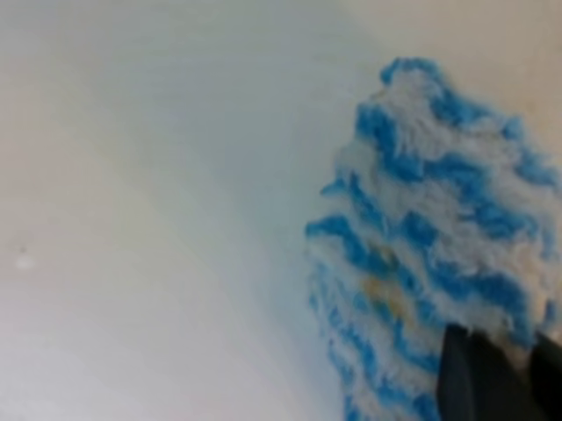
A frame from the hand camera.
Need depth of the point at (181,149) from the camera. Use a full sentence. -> In camera coordinates, the point at (181,149) has a depth of 22 centimetres.
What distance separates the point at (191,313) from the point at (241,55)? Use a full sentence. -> Between the point at (191,313) and the point at (241,55), the distance is 11 centimetres.
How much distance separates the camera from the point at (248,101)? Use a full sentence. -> The point at (248,101) lies at roughly 21 centimetres from the camera.
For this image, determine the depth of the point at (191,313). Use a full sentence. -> In this image, the depth of the point at (191,313) is roughly 22 centimetres.
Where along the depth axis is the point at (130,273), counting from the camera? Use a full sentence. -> The point at (130,273) sits 23 centimetres from the camera.
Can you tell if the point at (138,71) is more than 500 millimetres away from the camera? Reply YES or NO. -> NO
